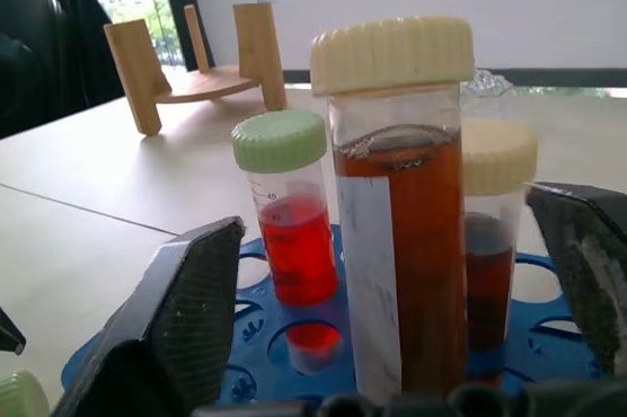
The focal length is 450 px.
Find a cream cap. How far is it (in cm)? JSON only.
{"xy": [395, 52], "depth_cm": 8.3}
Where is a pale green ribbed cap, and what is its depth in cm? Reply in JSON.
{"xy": [15, 399], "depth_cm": 18.9}
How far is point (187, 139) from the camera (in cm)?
54.7
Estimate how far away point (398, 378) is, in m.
0.108
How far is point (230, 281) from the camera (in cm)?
9.2
